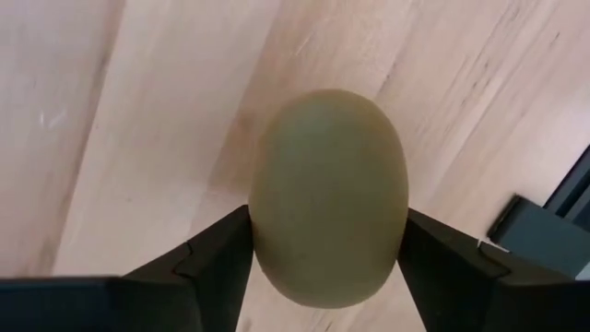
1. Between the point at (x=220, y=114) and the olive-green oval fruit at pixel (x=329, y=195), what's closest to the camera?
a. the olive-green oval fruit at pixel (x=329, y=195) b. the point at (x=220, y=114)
a. the olive-green oval fruit at pixel (x=329, y=195)
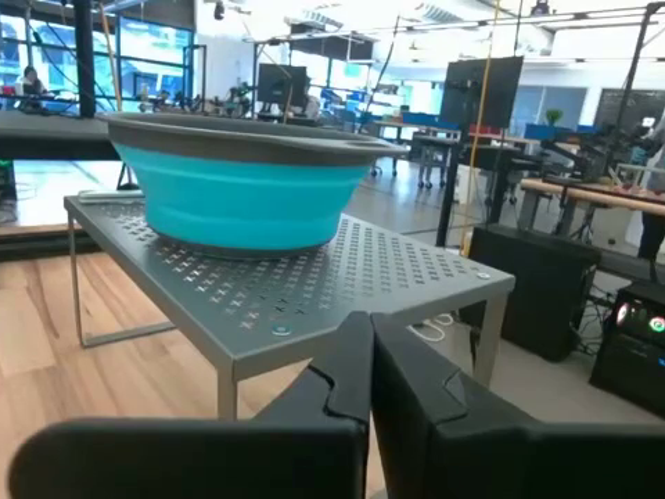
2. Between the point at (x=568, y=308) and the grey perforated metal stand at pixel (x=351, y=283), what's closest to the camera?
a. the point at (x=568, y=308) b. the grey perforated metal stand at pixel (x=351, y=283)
b. the grey perforated metal stand at pixel (x=351, y=283)
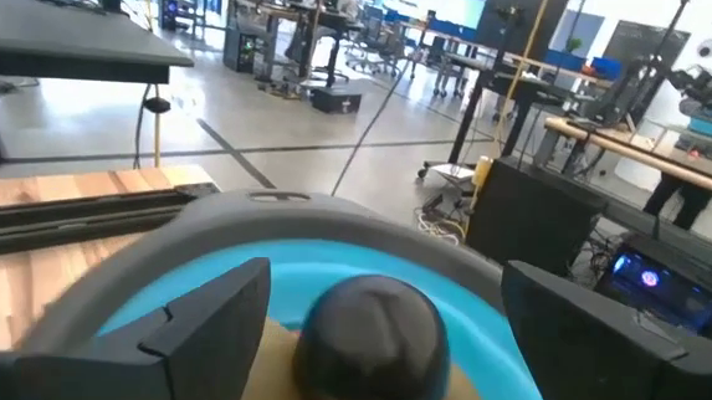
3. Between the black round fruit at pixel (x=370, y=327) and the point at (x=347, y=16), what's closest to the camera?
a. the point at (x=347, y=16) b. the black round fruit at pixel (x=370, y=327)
b. the black round fruit at pixel (x=370, y=327)
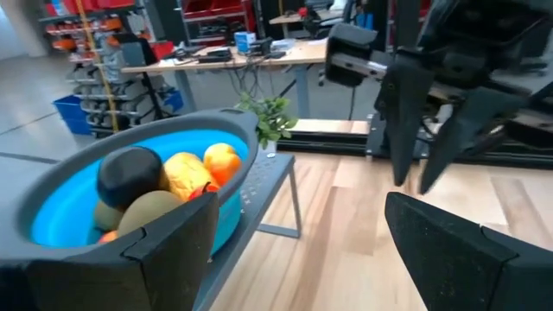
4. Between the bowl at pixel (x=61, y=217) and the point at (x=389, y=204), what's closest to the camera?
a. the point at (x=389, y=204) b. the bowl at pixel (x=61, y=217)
a. the point at (x=389, y=204)
